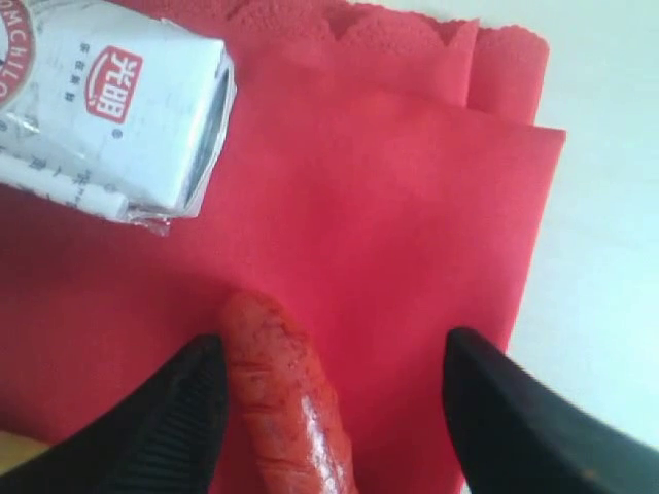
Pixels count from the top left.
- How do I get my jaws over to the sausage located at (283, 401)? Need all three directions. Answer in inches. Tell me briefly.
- Approximately 0.5 inches to the left, 0.9 inches down and 0.6 inches forward.
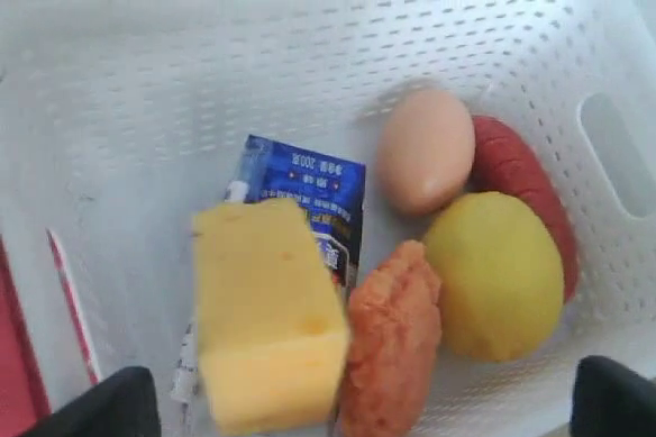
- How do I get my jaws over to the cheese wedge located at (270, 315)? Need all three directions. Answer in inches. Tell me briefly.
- Approximately 0.9 inches to the left, 0.5 inches up and 0.7 inches forward.
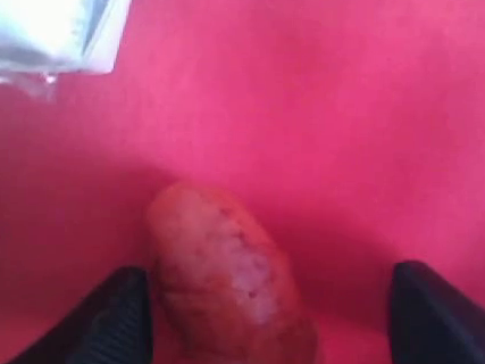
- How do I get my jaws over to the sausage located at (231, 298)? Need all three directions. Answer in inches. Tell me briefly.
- Approximately 0.3 inches to the left, 0.4 inches up and 0.4 inches back.
